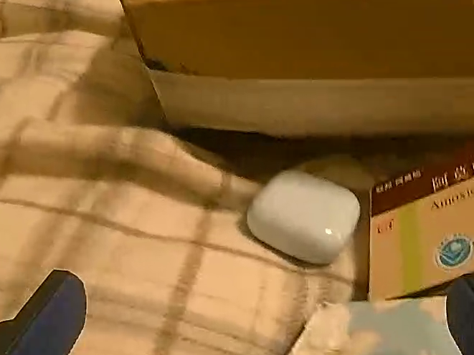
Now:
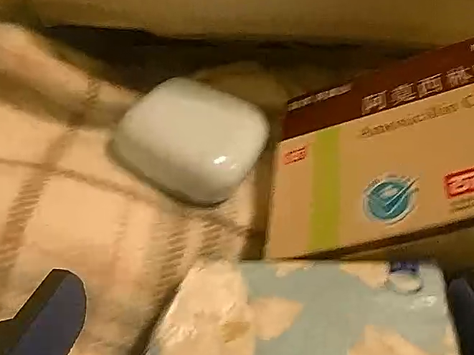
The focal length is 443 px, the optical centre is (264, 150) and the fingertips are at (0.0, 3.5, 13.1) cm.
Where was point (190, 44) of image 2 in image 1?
[294, 141]
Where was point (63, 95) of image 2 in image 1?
[203, 186]
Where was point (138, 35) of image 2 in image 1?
[253, 135]
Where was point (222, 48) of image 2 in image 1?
[320, 142]
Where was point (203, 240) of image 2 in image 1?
[320, 289]
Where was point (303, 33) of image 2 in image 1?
[383, 130]
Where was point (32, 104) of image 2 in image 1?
[175, 192]
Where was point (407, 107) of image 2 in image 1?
[464, 183]
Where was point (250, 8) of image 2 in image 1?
[342, 116]
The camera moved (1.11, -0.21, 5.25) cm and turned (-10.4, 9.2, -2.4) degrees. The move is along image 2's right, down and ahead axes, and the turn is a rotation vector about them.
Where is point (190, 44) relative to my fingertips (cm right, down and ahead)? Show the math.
Match in image 1: (294, 141)
Lens distortion: too large to triangulate
Depth by eye ~ 19.4 cm
Right of the camera ~ -3.3 cm
Down from the camera ~ -4.8 cm
Offset = (right, down, depth) - fingertips = (-3.3, -4.8, 19.4) - (0.0, 3.5, 13.1) = (-3.3, -8.3, 6.3) cm
Would closing now pinch that exact spot? no
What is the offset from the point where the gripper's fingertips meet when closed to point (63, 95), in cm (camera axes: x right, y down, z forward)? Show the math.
Match in image 1: (203, 186)
Lens distortion: too large to triangulate
Depth by eye ~ 14.9 cm
Right of the camera ~ -7.3 cm
Down from the camera ~ -2.0 cm
Offset = (right, down, depth) - fingertips = (-7.3, -2.0, 14.9) - (0.0, 3.5, 13.1) = (-7.3, -5.5, 1.8) cm
Would closing now pinch that exact spot? no
